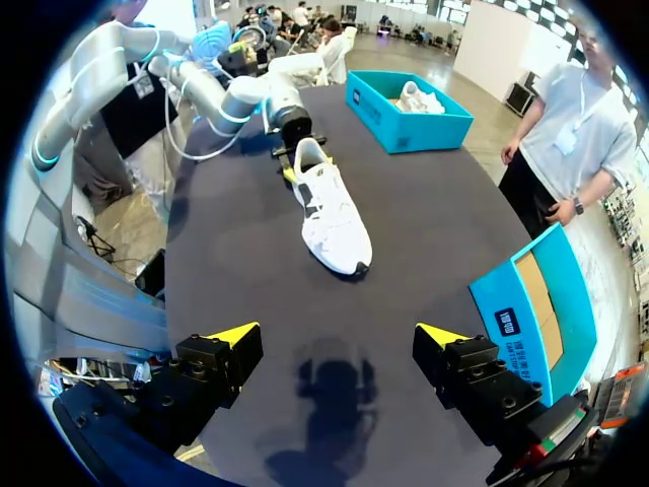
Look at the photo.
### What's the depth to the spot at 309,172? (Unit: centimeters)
38.2 cm

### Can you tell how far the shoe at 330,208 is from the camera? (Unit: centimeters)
37.1 cm

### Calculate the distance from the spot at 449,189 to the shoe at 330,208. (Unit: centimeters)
36.0 cm

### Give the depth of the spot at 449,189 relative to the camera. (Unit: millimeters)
510 mm

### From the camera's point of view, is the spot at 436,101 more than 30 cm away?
yep

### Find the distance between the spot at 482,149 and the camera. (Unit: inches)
73.4 in

